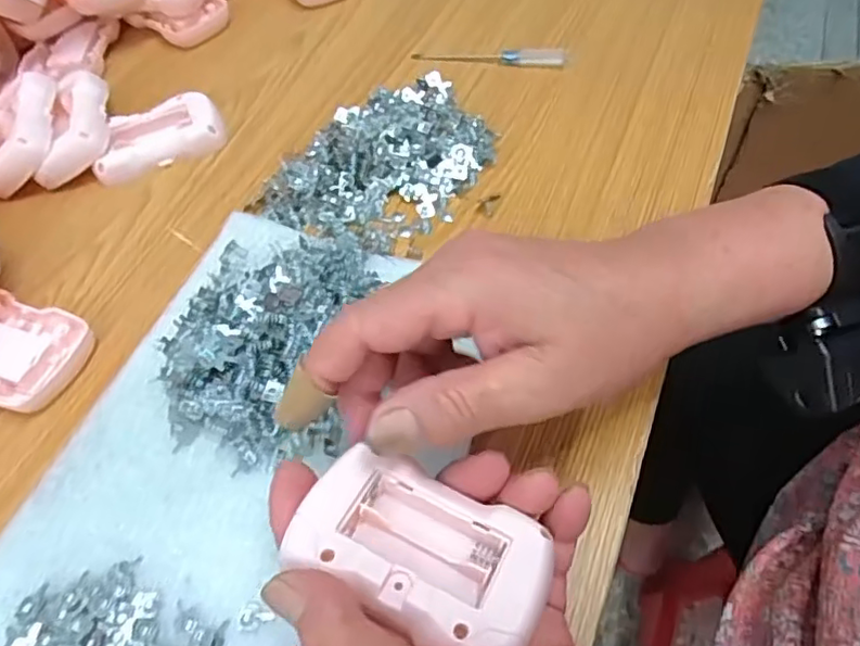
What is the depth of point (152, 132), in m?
0.422
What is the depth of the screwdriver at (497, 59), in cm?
48.3
